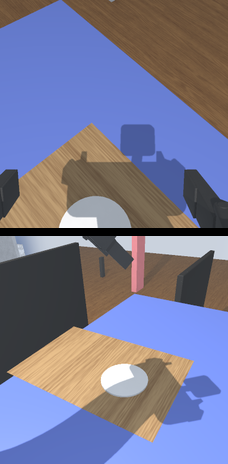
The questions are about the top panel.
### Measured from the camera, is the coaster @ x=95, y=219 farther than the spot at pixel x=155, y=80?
no

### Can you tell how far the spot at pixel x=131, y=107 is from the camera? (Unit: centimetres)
approx. 51.3 cm

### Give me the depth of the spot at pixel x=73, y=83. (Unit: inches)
approx. 21.1 in

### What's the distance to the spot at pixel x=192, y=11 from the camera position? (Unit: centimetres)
approx. 188.2 cm

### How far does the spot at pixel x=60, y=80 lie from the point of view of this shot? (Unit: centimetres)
approx. 53.9 cm

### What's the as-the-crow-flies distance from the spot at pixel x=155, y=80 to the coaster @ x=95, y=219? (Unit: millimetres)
approx. 285 mm

